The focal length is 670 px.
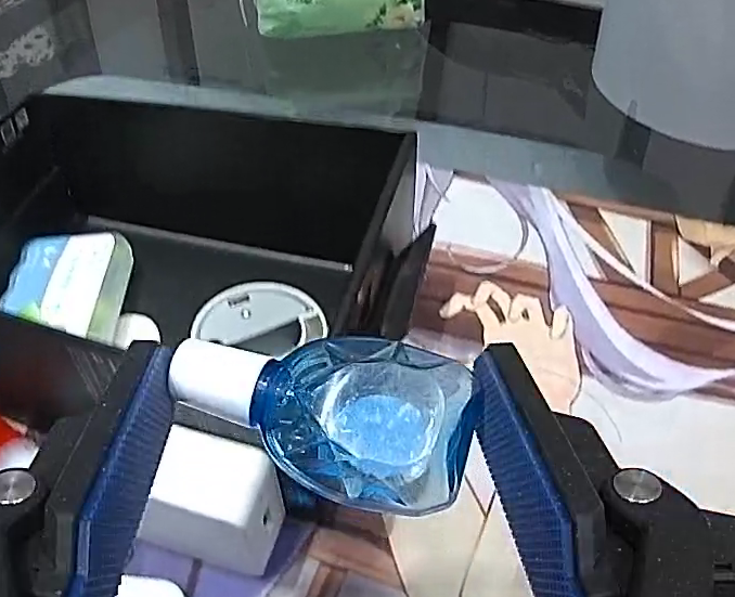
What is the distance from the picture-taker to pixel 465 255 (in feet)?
0.960

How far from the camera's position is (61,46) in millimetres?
467

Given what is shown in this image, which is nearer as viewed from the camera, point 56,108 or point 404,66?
point 56,108

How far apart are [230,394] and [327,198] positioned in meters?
0.157

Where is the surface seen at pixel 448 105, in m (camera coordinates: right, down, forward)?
(0.050, -0.115, 0.386)

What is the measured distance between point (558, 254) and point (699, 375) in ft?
0.282

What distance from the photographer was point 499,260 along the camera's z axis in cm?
29.0

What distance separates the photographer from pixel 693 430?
0.225 meters

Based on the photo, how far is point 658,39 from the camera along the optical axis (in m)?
0.343

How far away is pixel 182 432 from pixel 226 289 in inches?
4.11

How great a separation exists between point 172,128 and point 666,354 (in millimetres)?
220

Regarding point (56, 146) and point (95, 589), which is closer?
point (95, 589)

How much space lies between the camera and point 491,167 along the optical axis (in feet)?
1.119

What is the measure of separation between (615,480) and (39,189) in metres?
0.277

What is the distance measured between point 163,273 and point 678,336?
0.728ft

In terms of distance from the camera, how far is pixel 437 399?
0.365 feet

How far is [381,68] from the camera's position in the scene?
1.378 ft

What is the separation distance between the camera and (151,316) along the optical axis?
0.264 metres

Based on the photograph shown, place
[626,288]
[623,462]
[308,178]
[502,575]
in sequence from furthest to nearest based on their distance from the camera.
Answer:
[626,288] > [308,178] > [623,462] > [502,575]

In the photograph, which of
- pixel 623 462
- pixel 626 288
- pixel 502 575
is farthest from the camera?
pixel 626 288

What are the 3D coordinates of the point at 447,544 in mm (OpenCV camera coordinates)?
(26, 79, 203)

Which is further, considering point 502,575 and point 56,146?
point 56,146

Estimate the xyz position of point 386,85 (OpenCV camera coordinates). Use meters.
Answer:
(0.013, -0.134, 0.404)
